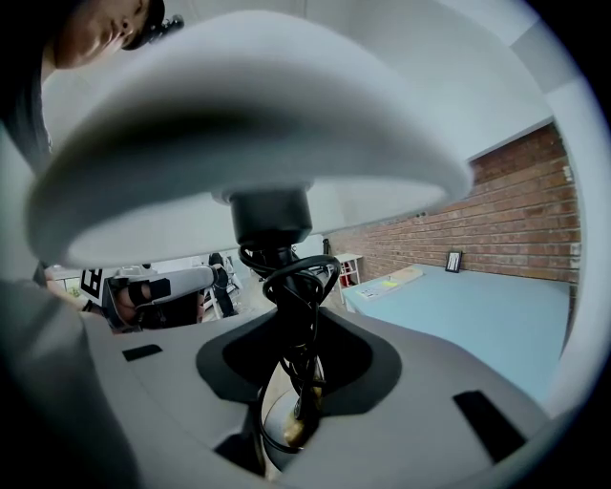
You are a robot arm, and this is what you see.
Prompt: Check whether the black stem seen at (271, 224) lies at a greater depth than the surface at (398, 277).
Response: No.

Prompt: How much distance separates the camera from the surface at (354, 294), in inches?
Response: 37.4 in.

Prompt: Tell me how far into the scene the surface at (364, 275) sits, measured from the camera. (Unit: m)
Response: 2.447 m.

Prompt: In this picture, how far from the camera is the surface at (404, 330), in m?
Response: 0.062 m.

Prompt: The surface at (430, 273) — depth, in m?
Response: 0.876 m.

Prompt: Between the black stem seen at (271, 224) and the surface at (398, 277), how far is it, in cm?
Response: 114.5 cm.

